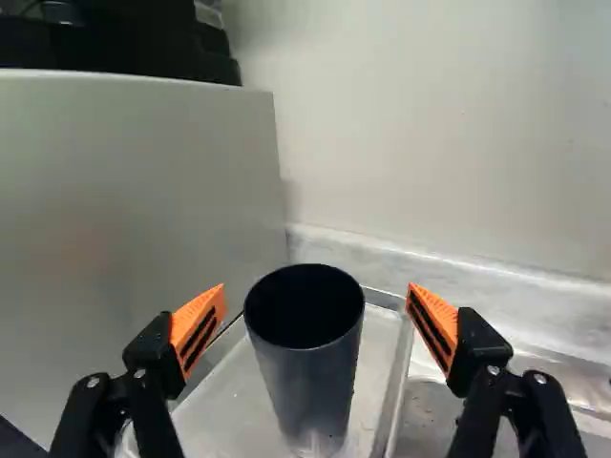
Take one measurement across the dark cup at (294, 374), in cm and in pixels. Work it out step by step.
True span ≈ 15.8 cm
Opposite edges: (286, 439), (310, 264)
Span in pixels = √((310 − 286)² + (439 − 264)²) = 177 px
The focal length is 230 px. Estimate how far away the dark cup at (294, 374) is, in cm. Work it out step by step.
Depth = focal length × true span / span in pixels = 230 × 15.8 / 177 = 20.5 cm
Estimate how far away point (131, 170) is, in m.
0.180
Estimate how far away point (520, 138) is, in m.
0.269
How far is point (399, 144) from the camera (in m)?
0.330
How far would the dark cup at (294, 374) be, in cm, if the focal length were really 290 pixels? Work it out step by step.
Depth = focal length × true span / span in pixels = 290 × 15.8 / 177 = 25.9 cm
